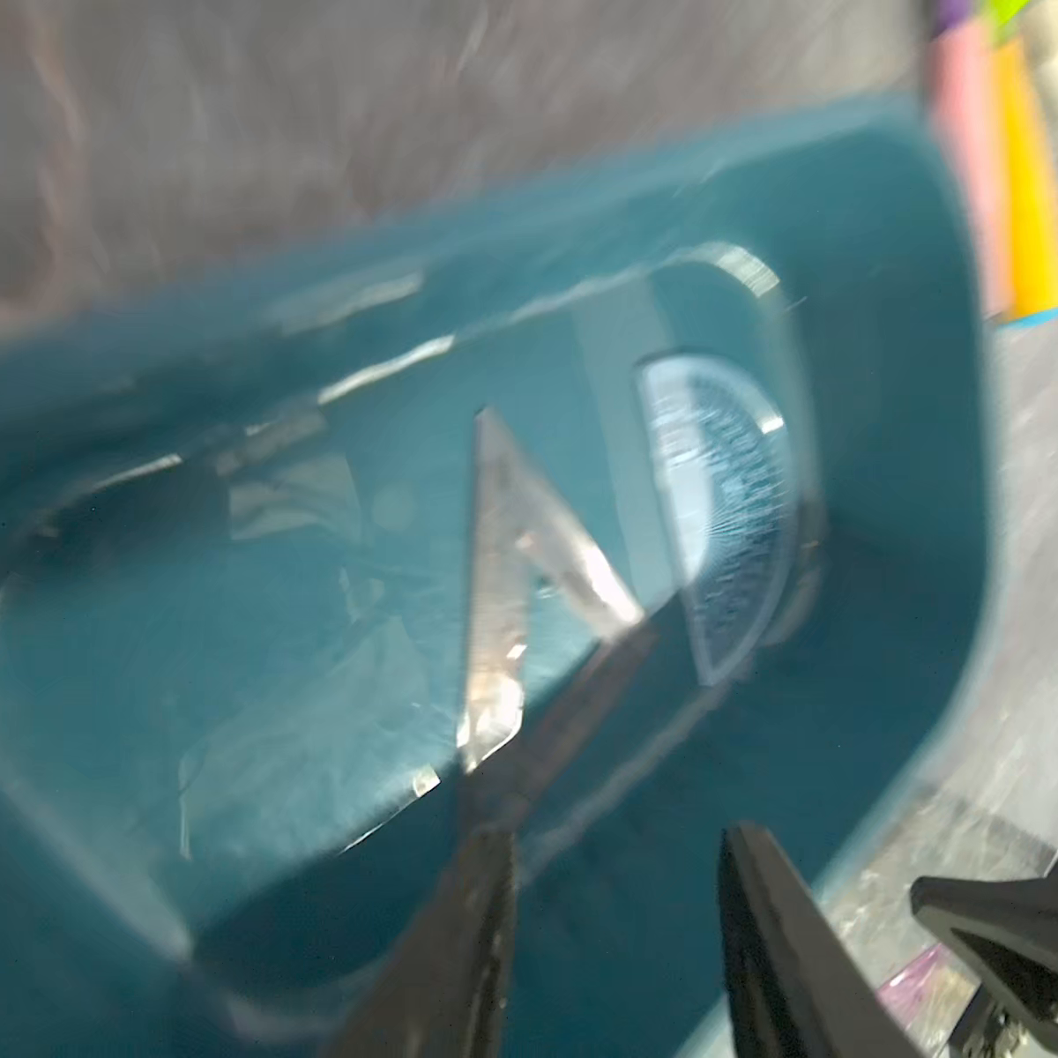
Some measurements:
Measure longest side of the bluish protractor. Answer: 10.0 centimeters
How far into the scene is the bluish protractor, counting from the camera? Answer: 19.8 centimeters
